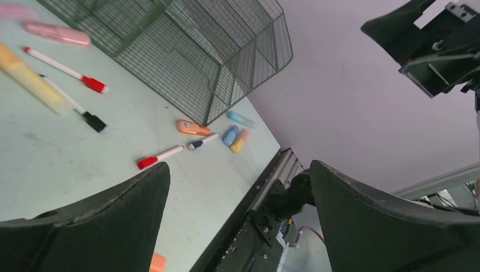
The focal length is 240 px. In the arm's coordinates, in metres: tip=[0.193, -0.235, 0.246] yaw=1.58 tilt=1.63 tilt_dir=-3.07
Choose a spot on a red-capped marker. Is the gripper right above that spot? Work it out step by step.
Red-capped marker: pixel (92, 83)
Spot straight below the gripper: (82, 259)
Error right in the picture ≈ -0.095 m, after correcting for the viewing angle (in raw pixels, the point is right of the landing spot)
Error up in the picture ≈ 0.234 m
Picture right, in the arm's axes = (cos(yaw), sin(yaw)) = (cos(1.58), sin(1.58)) = (-0.009, 1.000)
Picture up, in the arm's axes = (-sin(yaw), cos(yaw)) = (-1.000, -0.009)
Move = error right × picture right + error up × picture up = -0.095 × (-0.009, 1.000) + 0.234 × (-1.000, -0.009) = (-0.233, -0.097) m
New position = tip + move = (0.193, -0.235) + (-0.233, -0.097) = (-0.040, -0.332) m
Distance to move = √((-0.233)² + (-0.097)²) = 0.252 m
Lined up (within 0.02 m)? 0.252 ≥ 0.02, so no
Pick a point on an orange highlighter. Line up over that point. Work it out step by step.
Orange highlighter: pixel (189, 127)
Spot straight below the gripper: (82, 259)
Error right in the picture ≈ 0.087 m
Error up in the picture ≈ 0.270 m
Picture right, in the arm's axes = (cos(yaw), sin(yaw)) = (cos(1.58), sin(1.58)) = (-0.009, 1.000)
Picture up, in the arm's axes = (-sin(yaw), cos(yaw)) = (-1.000, -0.009)
Move = error right × picture right + error up × picture up = 0.087 × (-0.009, 1.000) + 0.270 × (-1.000, -0.009) = (-0.271, 0.085) m
New position = tip + move = (0.193, -0.235) + (-0.271, 0.085) = (-0.078, -0.150) m
Distance to move = √((-0.271)² + 0.085²) = 0.284 m
Lined up already (within 0.02 m)? 0.284 ≥ 0.02, so no
